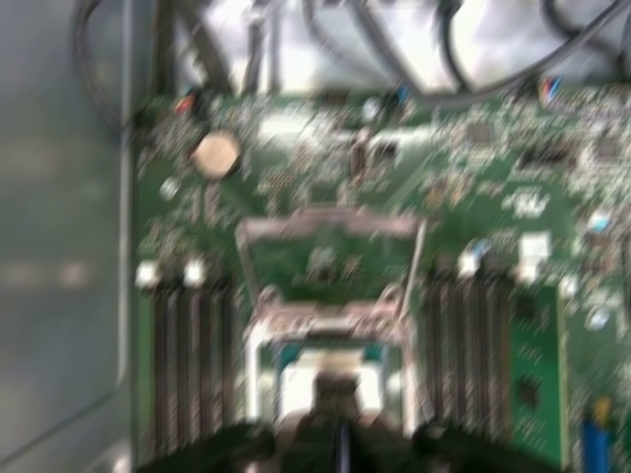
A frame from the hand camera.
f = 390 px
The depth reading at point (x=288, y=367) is 16.1 cm.
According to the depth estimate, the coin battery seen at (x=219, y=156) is 17.8 cm from the camera.
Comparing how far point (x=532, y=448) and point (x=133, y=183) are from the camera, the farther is point (x=133, y=183).
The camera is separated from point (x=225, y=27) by 20.6 cm.
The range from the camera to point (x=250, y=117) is 18.5 cm.
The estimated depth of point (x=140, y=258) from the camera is 18.2 cm.
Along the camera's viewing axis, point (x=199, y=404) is 17.6 cm out.
